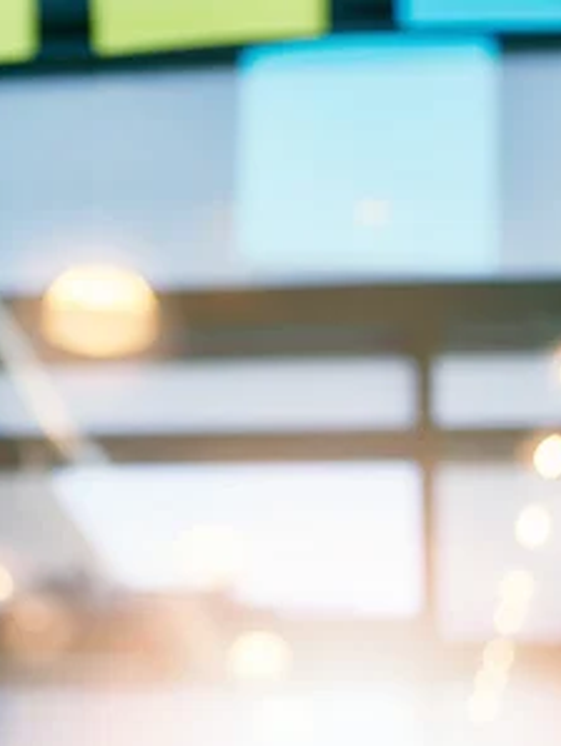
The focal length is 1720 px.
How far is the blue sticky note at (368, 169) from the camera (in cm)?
58.5
